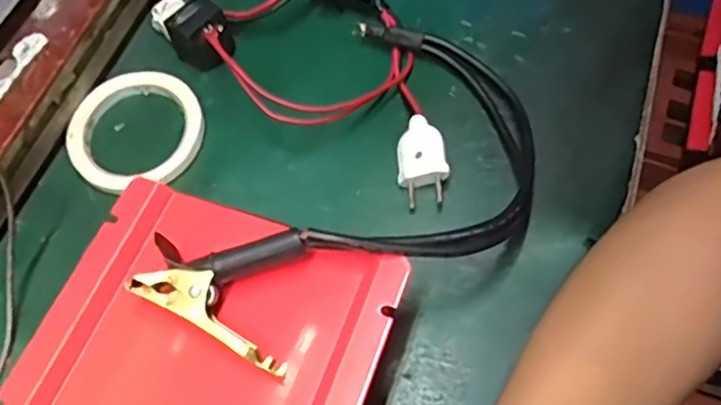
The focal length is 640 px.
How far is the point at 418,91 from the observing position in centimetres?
45.6

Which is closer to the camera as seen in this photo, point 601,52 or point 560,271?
point 560,271

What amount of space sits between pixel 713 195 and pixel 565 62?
0.169m

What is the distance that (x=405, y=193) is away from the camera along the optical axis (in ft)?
1.362

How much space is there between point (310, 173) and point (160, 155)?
109mm

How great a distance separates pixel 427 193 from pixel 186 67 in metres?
0.211

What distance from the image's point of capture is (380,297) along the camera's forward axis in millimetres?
320

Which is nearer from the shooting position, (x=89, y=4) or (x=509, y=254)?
(x=509, y=254)

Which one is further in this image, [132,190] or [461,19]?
[461,19]

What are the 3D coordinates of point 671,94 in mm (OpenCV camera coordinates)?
(560, -194, 1141)

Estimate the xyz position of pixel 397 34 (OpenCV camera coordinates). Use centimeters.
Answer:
(2.7, -12.1, 45.9)

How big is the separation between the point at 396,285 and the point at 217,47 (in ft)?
0.693

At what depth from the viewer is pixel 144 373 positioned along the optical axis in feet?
1.019

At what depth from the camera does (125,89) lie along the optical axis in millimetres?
472

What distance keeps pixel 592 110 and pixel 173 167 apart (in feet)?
0.949

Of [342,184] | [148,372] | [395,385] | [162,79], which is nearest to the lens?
[148,372]

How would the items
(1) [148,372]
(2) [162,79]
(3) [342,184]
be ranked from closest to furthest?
(1) [148,372] → (3) [342,184] → (2) [162,79]

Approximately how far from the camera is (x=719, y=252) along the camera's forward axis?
306 millimetres

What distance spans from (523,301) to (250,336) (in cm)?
16.5

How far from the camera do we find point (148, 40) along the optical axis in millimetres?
497

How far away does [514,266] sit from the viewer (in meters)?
0.391

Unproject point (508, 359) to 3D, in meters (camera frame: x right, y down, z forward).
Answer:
(0.085, 0.090, 0.366)

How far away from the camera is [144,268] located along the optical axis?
1.043 ft
